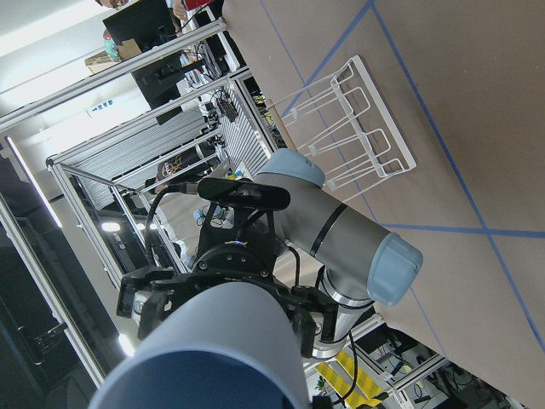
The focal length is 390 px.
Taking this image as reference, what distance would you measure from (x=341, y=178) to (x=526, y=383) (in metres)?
0.59

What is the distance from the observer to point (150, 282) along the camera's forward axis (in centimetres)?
28.0

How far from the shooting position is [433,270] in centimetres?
85.6

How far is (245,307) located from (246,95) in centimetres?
189.8

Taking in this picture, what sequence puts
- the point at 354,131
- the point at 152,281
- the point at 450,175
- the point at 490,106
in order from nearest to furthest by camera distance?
1. the point at 152,281
2. the point at 490,106
3. the point at 450,175
4. the point at 354,131

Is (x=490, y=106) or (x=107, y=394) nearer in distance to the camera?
(x=107, y=394)

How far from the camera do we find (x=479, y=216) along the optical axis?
61.7cm

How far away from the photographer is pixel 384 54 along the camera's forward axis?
0.63 m

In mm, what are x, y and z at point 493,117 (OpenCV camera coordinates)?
(275, -107, 489)

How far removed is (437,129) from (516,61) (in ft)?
0.61

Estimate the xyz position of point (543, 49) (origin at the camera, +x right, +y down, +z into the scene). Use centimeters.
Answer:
(26.8, -15.2, 38.7)

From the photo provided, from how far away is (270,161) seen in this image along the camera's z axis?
0.53 meters

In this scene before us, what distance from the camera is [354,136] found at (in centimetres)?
84.4

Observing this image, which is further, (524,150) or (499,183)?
(499,183)

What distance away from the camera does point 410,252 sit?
1.559ft

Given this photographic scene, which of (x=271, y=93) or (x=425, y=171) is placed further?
(x=271, y=93)

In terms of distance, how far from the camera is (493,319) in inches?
28.75

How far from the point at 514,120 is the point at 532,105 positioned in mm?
34

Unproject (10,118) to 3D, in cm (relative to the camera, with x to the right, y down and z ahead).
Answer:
(-82.0, -26.4, 122.5)

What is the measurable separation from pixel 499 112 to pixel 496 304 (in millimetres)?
381

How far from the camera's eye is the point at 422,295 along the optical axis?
978 mm

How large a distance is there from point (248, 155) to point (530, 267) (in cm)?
203.7

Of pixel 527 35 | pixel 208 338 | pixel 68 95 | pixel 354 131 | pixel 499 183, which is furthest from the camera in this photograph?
pixel 68 95
